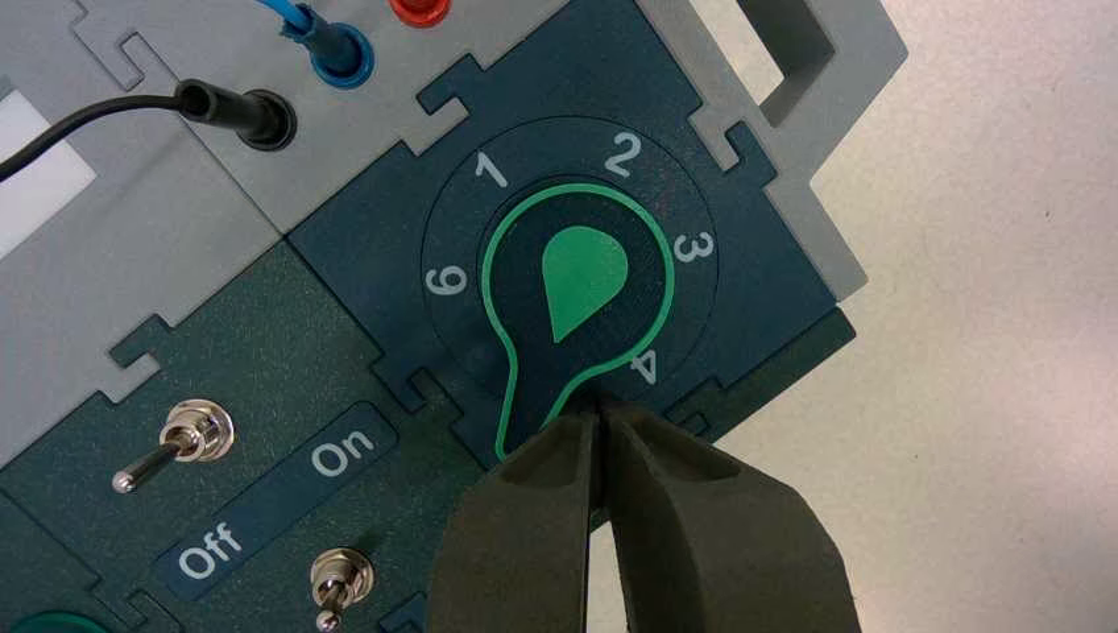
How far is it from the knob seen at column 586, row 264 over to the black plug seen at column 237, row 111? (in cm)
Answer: 7.6 centimetres
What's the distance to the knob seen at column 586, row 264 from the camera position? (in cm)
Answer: 12.0 centimetres
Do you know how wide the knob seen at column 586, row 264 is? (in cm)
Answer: 1.9 centimetres
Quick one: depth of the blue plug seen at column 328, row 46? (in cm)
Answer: 11.4 centimetres
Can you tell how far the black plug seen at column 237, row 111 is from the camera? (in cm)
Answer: 11.2 centimetres
